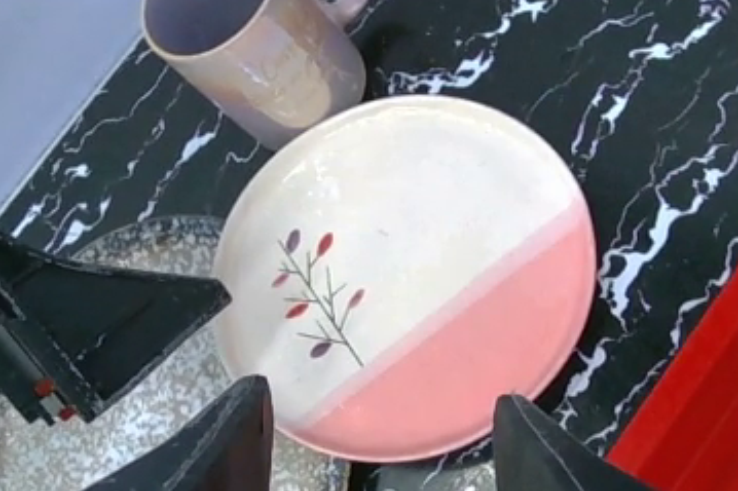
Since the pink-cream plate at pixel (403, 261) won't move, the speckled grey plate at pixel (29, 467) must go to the right in the image to meet it.
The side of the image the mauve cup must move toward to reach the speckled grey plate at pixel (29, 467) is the left.
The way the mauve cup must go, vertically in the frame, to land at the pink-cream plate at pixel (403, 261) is down.
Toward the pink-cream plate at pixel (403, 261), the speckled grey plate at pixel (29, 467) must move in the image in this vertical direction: up.
